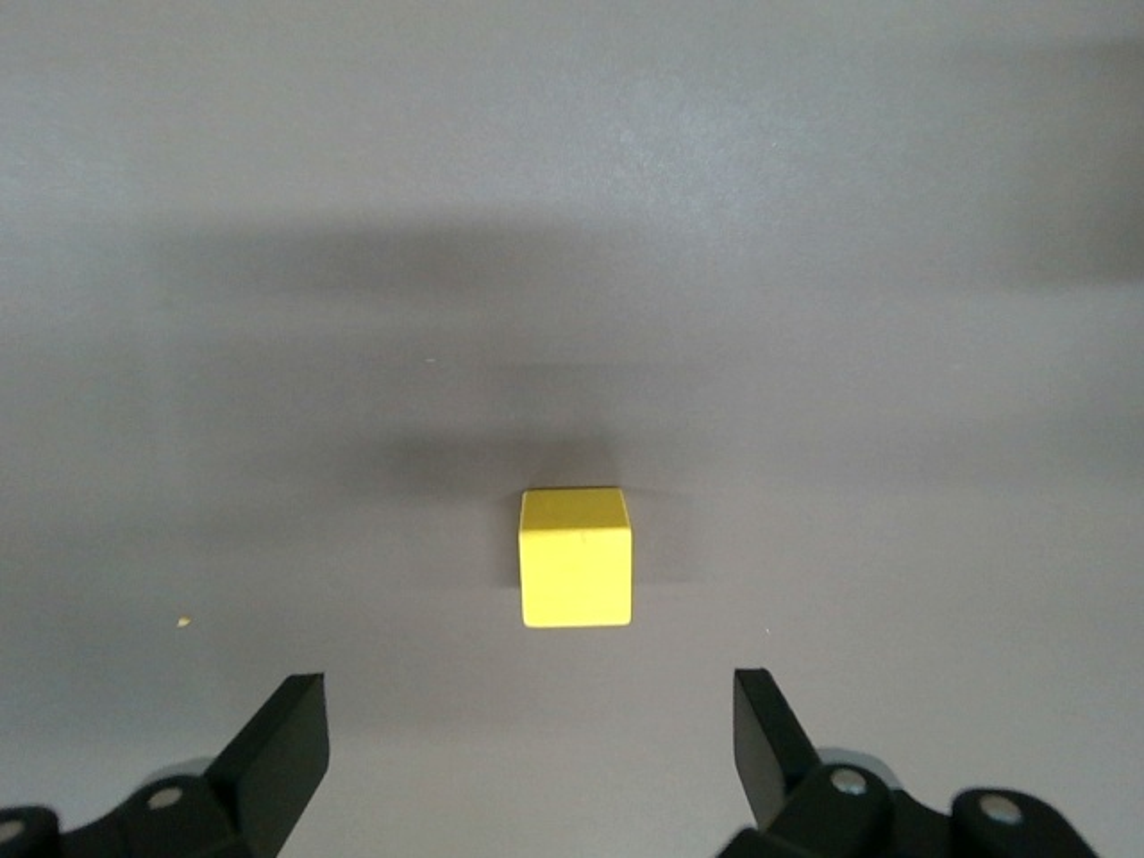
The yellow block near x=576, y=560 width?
0.051 m.

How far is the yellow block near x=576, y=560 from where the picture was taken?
0.308 m.

